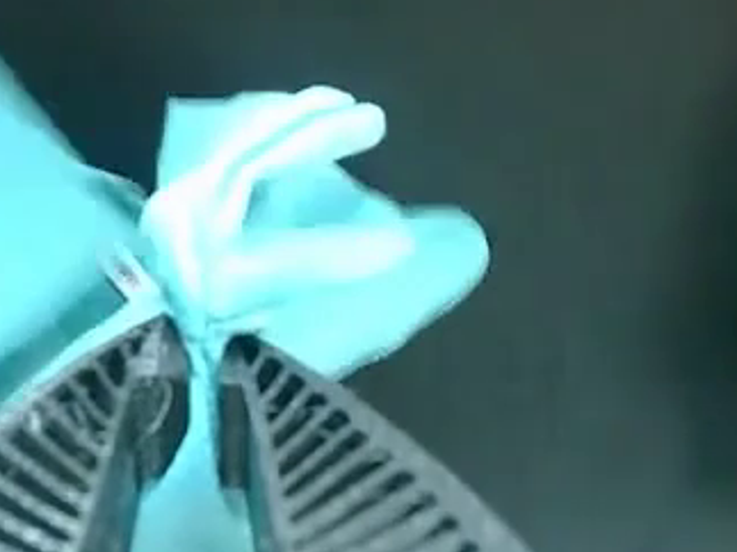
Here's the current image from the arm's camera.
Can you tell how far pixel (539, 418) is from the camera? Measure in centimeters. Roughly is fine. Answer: Roughly 31 cm
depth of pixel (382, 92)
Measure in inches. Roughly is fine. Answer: Roughly 13 in
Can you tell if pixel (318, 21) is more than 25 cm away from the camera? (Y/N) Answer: Y
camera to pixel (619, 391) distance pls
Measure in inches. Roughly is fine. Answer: Roughly 12 in
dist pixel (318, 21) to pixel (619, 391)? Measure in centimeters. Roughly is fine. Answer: Roughly 15 cm
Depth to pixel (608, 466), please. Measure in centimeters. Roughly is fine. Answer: Roughly 31 cm
